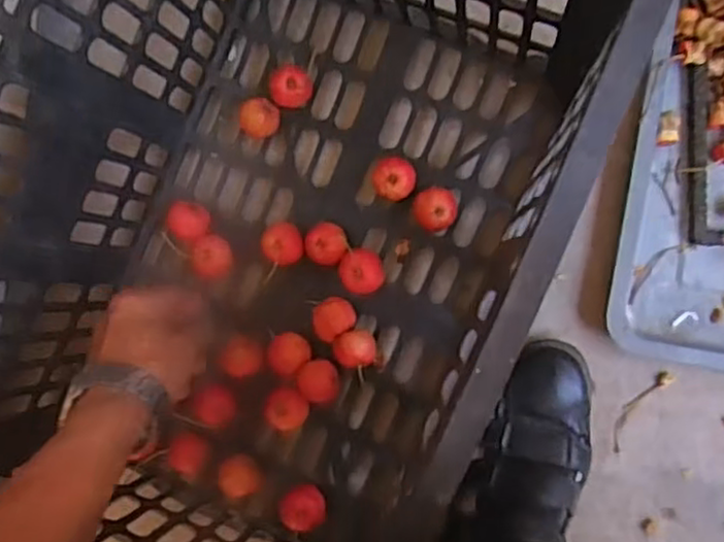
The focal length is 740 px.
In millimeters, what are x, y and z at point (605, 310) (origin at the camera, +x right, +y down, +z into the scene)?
(188, 31, 570)

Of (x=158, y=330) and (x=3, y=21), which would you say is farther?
(x=158, y=330)

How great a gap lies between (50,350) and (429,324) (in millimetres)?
297

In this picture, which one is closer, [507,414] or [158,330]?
[158,330]

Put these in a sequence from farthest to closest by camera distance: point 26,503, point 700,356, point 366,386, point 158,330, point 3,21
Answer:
point 366,386 → point 700,356 → point 158,330 → point 3,21 → point 26,503

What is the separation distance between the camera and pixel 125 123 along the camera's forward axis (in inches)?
20.89

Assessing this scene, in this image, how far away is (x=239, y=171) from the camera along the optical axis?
2.044 feet

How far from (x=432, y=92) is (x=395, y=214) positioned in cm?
10.3

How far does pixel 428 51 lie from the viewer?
1.935 feet

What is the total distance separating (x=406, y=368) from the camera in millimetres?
604

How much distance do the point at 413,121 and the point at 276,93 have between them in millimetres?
112

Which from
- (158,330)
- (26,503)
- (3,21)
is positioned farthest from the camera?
(158,330)

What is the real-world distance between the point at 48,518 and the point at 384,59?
1.384 feet

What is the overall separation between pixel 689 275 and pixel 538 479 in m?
0.201

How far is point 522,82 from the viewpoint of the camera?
57.5 cm

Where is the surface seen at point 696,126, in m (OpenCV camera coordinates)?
(0.258, -0.112, 0.571)

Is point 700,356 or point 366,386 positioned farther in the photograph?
point 366,386

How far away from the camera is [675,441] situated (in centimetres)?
58.2

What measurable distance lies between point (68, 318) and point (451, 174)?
0.322m

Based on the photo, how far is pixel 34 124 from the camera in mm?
443

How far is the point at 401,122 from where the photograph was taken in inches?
23.74

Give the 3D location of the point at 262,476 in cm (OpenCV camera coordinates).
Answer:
(-8.2, 16.9, 60.6)

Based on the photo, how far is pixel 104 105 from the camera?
19.61 inches
